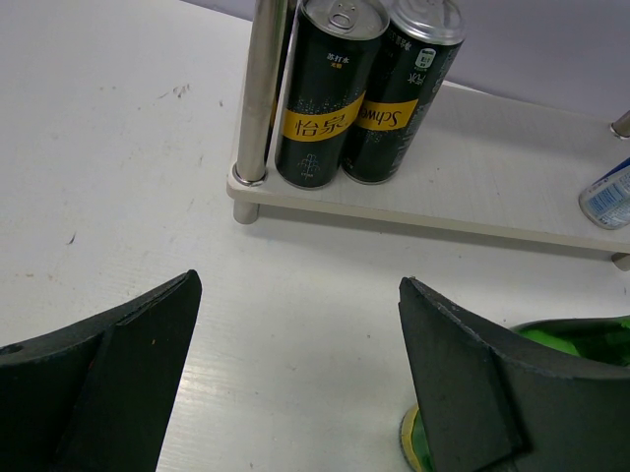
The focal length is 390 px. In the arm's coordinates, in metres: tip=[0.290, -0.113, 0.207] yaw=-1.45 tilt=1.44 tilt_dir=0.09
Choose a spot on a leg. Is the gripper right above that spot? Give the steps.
Leg: at (259, 88)
Spot straight below the gripper: (245, 382)
Gap right in the picture ≈ -0.024 m (measured in the arm's xy plane; from this camera angle, the point appears right of the landing spot)
Gap up in the picture ≈ 0.147 m
Picture right, in the arm's axes = (cos(yaw), sin(yaw)) = (cos(-1.45), sin(-1.45)) = (0.121, -0.993)
Picture up, in the arm's axes = (-sin(yaw), cos(yaw)) = (0.993, 0.121)
Move = gap right × picture right + gap up × picture up = -0.024 × (0.121, -0.993) + 0.147 × (0.993, 0.121) = (0.143, 0.042) m
New position = tip + move = (0.290, -0.113) + (0.143, 0.042) = (0.433, -0.071) m
Length of the move = √(0.143² + 0.042²) = 0.149 m
Lined up (within 0.02 m)? 0.149 ≥ 0.02, so no
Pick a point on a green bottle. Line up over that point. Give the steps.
Green bottle: at (581, 339)
Spot straight below the gripper: (245, 382)
Gap right in the picture ≈ 0.197 m
Gap up in the picture ≈ 0.011 m
Picture right, in the arm's axes = (cos(yaw), sin(yaw)) = (cos(-1.45), sin(-1.45)) = (0.121, -0.993)
Picture up, in the arm's axes = (-sin(yaw), cos(yaw)) = (0.993, 0.121)
Move = gap right × picture right + gap up × picture up = 0.197 × (0.121, -0.993) + 0.011 × (0.993, 0.121) = (0.035, -0.194) m
New position = tip + move = (0.290, -0.113) + (0.035, -0.194) = (0.325, -0.307) m
Length of the move = √(0.035² + (-0.194)²) = 0.197 m
Lined up before the move (within 0.02 m)? 0.197 ≥ 0.02, so no
